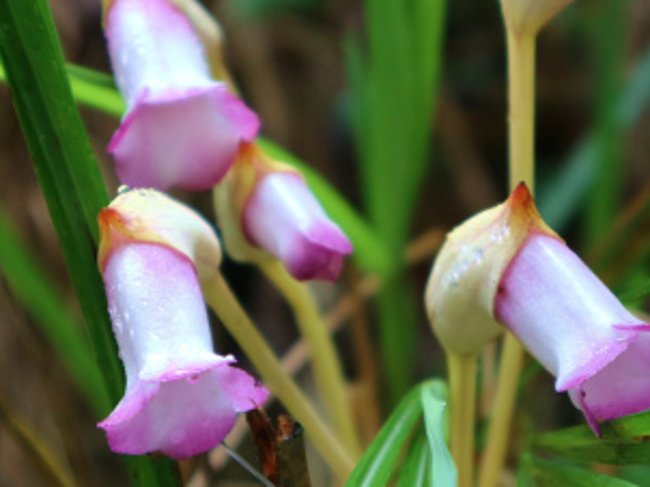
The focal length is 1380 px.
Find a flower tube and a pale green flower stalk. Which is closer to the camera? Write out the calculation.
Flower tube: at (166, 330), depth ≈ 15.9 cm
Pale green flower stalk: at (534, 1), depth ≈ 18.7 cm
Depths: 15.9 < 18.7
Closer to the camera: flower tube
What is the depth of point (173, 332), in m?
0.159
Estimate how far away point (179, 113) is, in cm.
17.8
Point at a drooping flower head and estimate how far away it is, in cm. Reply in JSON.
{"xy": [552, 313], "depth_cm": 15.9}
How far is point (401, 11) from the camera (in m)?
0.238
